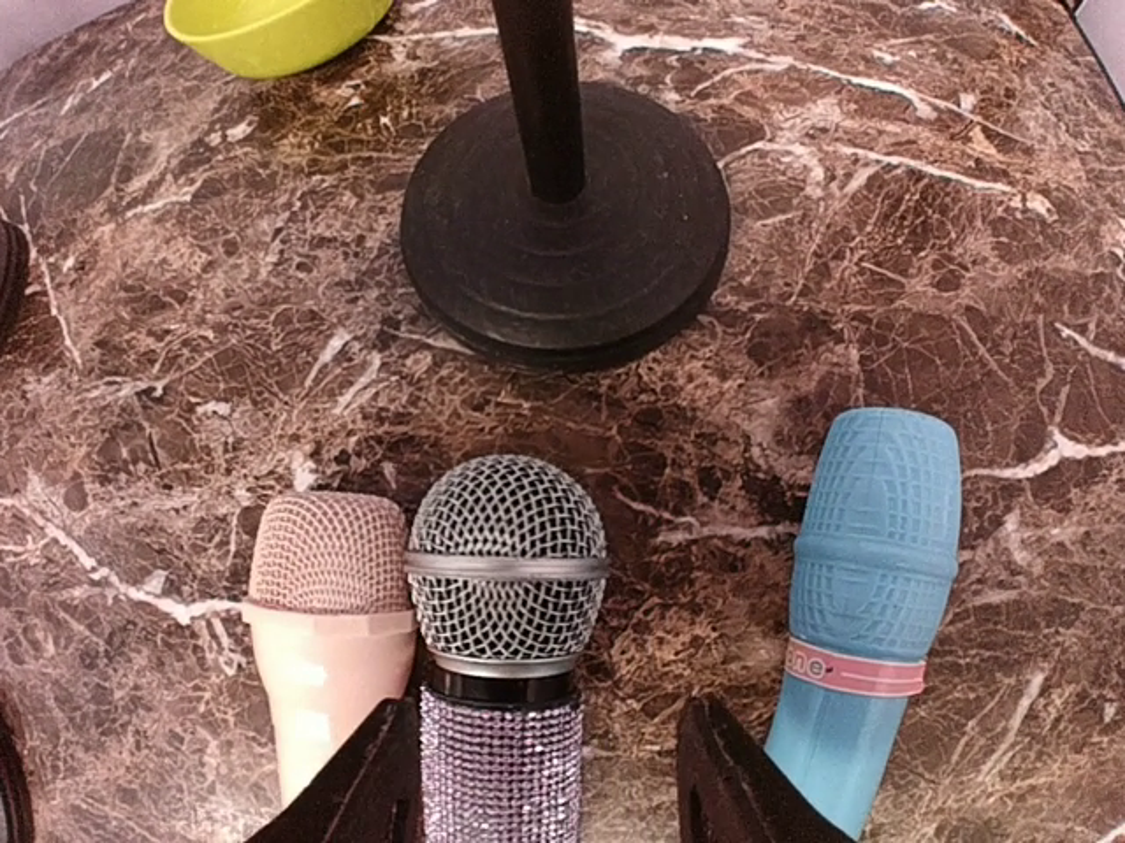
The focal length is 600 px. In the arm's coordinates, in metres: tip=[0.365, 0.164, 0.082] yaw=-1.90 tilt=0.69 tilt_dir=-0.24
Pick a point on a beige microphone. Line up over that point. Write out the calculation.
Beige microphone: pixel (329, 606)
Where the gripper would land: (562, 686)
Gap right in the image ≈ -0.055 m
Gap up in the image ≈ 0.018 m
Image right, in the arm's axes = (cos(yaw), sin(yaw)) = (cos(-1.90), sin(-1.90)) = (-0.323, -0.946)
Image up, in the arm's axes = (-sin(yaw), cos(yaw)) = (0.946, -0.323)
Move = gap right × image right + gap up × image up = -0.055 × (-0.323, -0.946) + 0.018 × (0.946, -0.323) = (0.035, 0.046) m
New position = tip + move = (0.365, 0.164) + (0.035, 0.046) = (0.400, 0.210) m
Distance to move = √(0.035² + 0.046²) = 0.058 m
Lined up before moving (within 0.02 m)? 0.058 ≥ 0.02, so no
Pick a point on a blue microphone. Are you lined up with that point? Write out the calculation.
Blue microphone: pixel (874, 562)
Where the gripper would land: (562, 686)
Gap right in the image ≈ 0.075 m
Gap up in the image ≈ 0.026 m
Image right, in the arm's axes = (cos(yaw), sin(yaw)) = (cos(-1.90), sin(-1.90)) = (-0.323, -0.946)
Image up, in the arm's axes = (-sin(yaw), cos(yaw)) = (0.946, -0.323)
Move = gap right × image right + gap up × image up = 0.075 × (-0.323, -0.946) + 0.026 × (0.946, -0.323) = (0.000, -0.079) m
New position = tip + move = (0.365, 0.164) + (0.000, -0.079) = (0.365, 0.085) m
Distance to move = √(0.000² + (-0.079)²) = 0.079 m
Lined up (within 0.02 m)? 0.079 ≥ 0.02, so no
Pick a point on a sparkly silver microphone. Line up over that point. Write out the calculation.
Sparkly silver microphone: pixel (507, 566)
Where the gripper would land: (562, 686)
Gap right in the image ≈ -0.012 m
Gap up in the image ≈ 0.029 m
Image right, in the arm's axes = (cos(yaw), sin(yaw)) = (cos(-1.90), sin(-1.90)) = (-0.323, -0.946)
Image up, in the arm's axes = (-sin(yaw), cos(yaw)) = (0.946, -0.323)
Move = gap right × image right + gap up × image up = -0.012 × (-0.323, -0.946) + 0.029 × (0.946, -0.323) = (0.031, 0.002) m
New position = tip + move = (0.365, 0.164) + (0.031, 0.002) = (0.396, 0.166) m
Distance to move = √(0.031² + 0.002²) = 0.031 m
Lined up before moving (within 0.02 m)? 0.031 ≥ 0.02, so no
